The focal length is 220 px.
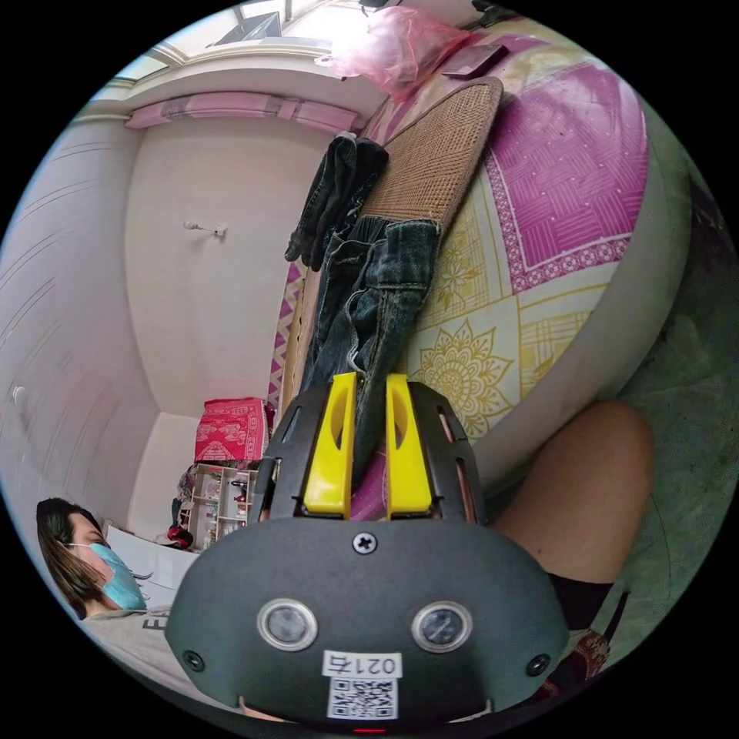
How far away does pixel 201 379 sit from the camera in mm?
2453

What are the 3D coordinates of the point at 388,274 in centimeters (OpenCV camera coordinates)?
(1.4, -9.4, 18.9)

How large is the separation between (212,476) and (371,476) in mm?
3261

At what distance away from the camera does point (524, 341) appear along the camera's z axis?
0.12 meters

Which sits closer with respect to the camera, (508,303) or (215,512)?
(508,303)

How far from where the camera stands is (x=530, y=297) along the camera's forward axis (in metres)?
0.12

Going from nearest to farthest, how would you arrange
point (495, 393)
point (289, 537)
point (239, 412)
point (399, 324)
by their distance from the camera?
point (289, 537), point (495, 393), point (399, 324), point (239, 412)

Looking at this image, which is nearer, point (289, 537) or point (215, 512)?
point (289, 537)

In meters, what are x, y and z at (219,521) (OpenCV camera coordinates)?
(-1.884, 1.764, 1.926)

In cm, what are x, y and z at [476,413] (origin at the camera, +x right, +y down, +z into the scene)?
(7.7, 2.8, 15.4)

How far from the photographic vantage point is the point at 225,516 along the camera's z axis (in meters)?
2.06

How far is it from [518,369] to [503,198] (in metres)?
0.14

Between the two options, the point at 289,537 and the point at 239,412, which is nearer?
the point at 289,537

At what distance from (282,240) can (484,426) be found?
2.26 metres

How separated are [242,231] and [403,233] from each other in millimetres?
2206

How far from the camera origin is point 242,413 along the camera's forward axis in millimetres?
2777

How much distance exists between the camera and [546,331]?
0.354 feet

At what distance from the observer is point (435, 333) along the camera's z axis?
8.09 inches

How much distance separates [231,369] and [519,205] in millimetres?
3113

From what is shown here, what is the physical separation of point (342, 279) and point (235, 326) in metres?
2.40

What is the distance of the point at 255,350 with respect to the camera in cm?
246.2

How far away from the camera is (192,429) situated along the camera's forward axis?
103.54 inches

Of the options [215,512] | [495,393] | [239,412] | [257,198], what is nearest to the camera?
[495,393]
